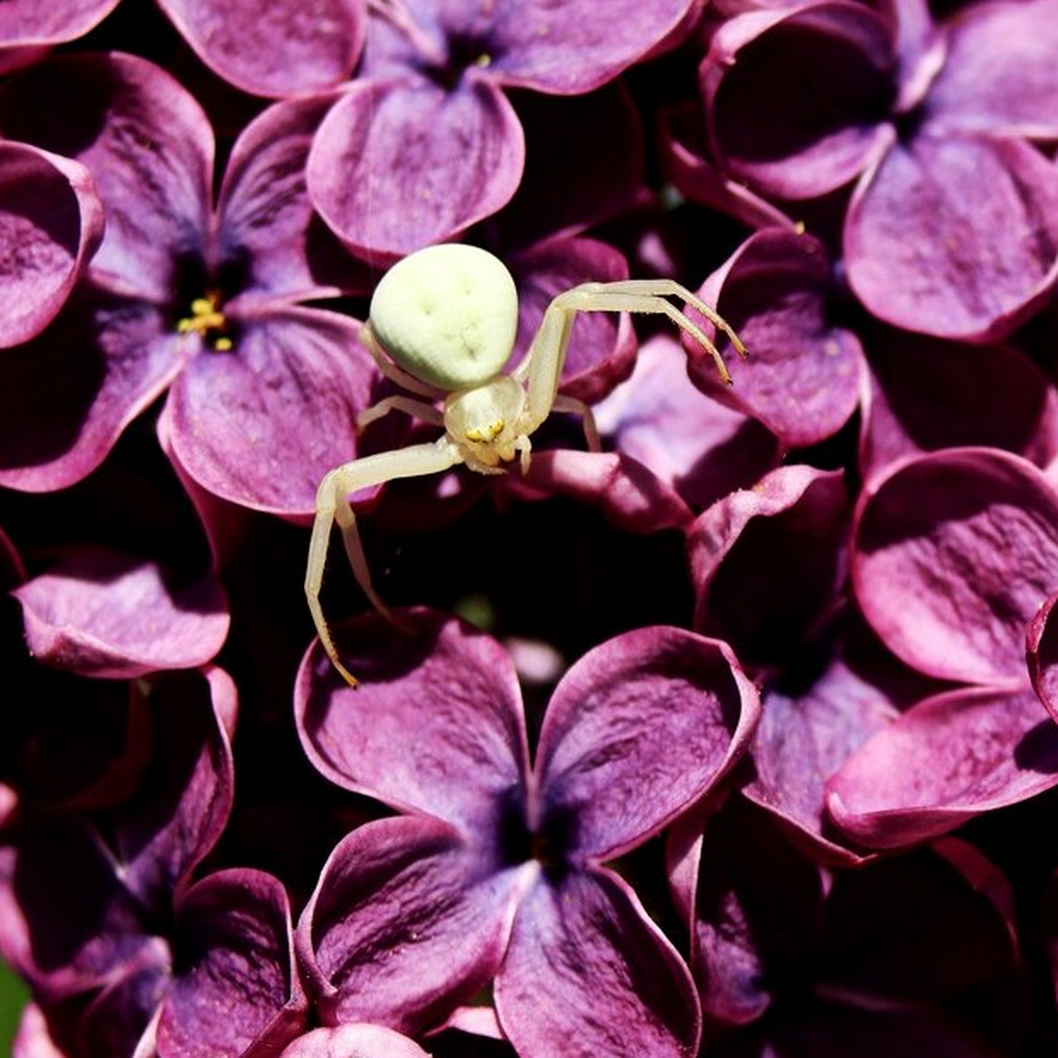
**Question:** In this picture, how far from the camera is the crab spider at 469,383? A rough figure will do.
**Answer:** About 0.11 m

